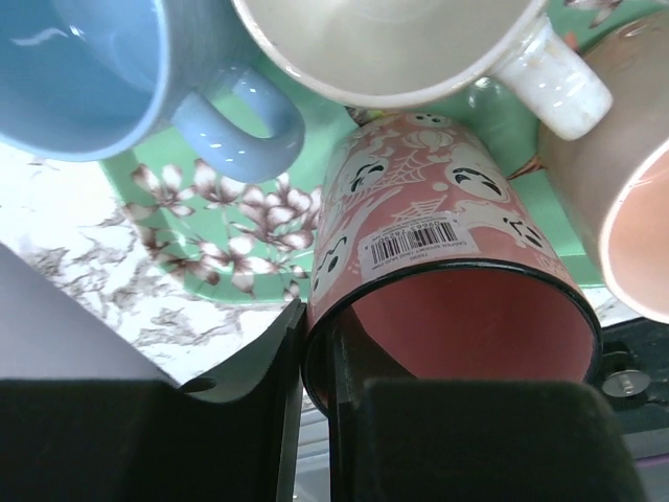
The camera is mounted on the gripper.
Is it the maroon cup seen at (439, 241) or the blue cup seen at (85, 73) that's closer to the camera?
The maroon cup
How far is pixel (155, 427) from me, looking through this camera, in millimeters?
About 37 millimeters
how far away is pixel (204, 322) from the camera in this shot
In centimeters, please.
About 31.2 centimeters
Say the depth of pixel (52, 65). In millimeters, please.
About 161 millimeters
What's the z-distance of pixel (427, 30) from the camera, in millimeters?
About 145 millimeters
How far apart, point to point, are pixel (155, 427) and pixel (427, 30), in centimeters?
About 15.2 centimeters
